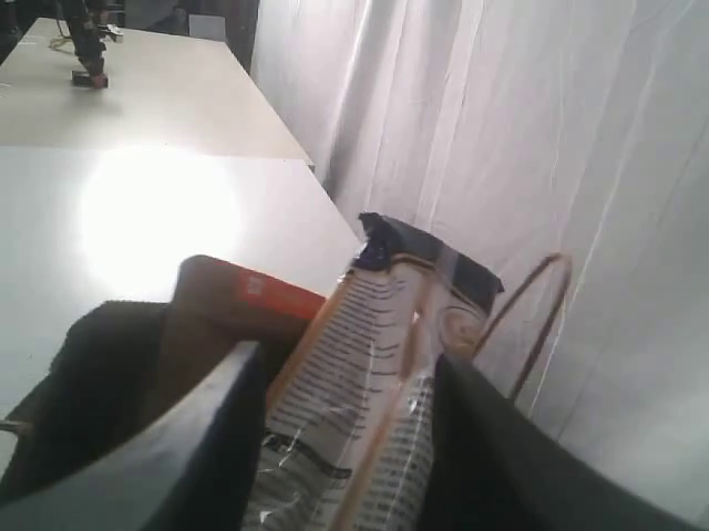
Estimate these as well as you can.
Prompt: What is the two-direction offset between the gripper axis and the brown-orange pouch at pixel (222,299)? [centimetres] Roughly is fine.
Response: Left by 5 centimetres / down by 3 centimetres.

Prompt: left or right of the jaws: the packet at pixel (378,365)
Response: Right.

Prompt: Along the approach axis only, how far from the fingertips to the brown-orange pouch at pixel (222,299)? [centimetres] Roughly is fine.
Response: 11 centimetres.

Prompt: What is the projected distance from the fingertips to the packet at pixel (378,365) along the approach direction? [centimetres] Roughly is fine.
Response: 10 centimetres.

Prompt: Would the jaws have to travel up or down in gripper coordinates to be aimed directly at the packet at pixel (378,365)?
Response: Down.

